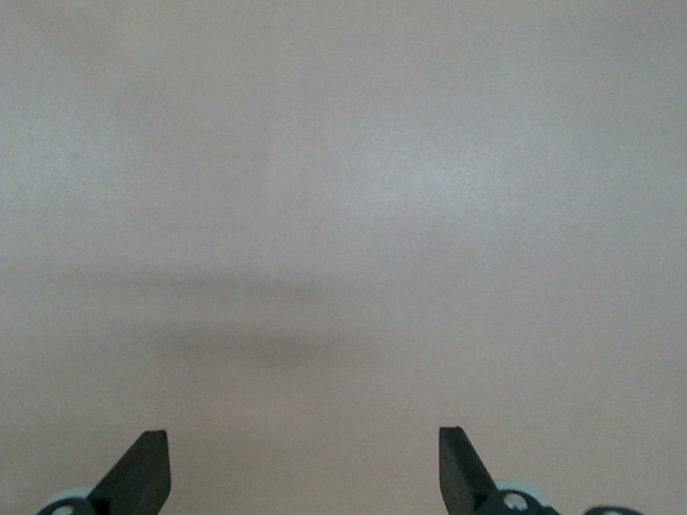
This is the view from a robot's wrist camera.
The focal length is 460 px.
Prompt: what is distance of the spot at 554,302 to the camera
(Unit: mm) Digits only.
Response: 614

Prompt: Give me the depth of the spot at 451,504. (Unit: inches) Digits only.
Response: 5.2

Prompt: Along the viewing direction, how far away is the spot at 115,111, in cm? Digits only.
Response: 61.9

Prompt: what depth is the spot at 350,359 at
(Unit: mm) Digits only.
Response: 633

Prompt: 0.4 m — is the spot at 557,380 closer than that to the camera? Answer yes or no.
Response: no

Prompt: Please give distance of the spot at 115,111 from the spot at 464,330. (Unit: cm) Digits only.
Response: 56.1

